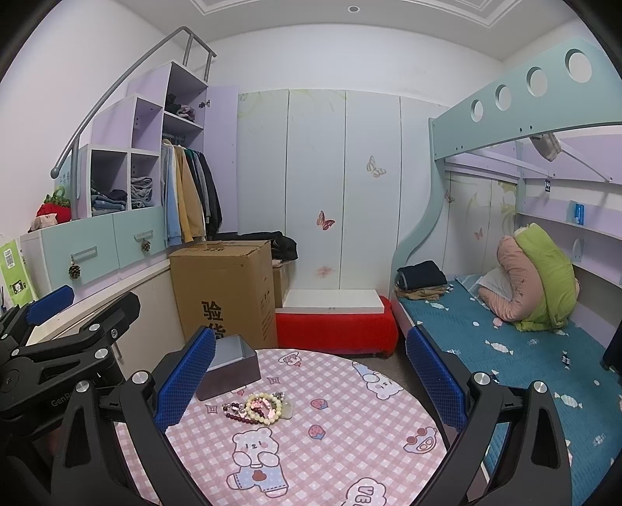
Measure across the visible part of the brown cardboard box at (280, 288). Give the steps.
True span ≈ 26.4 cm
Edges: (280, 264), (280, 307)
Span in pixels = 307 - 264 = 43 px
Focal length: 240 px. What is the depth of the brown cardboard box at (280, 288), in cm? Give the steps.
Distance = focal length · true span / span in pixels = 240 · 26.4 / 43 = 147.3 cm
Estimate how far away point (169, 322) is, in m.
1.018
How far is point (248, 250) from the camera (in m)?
1.043
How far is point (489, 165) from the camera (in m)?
1.375
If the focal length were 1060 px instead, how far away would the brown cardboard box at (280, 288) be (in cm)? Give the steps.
Distance = focal length · true span / span in pixels = 1060 · 26.4 / 43 = 650.8 cm
